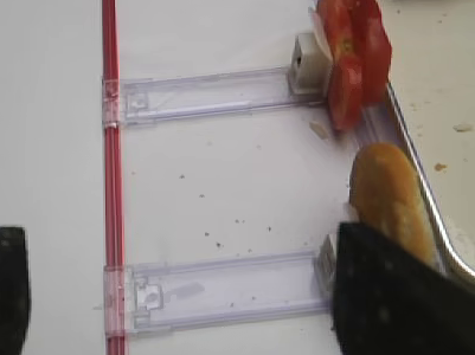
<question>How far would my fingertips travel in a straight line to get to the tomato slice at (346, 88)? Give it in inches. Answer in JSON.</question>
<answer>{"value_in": 9.7}</answer>
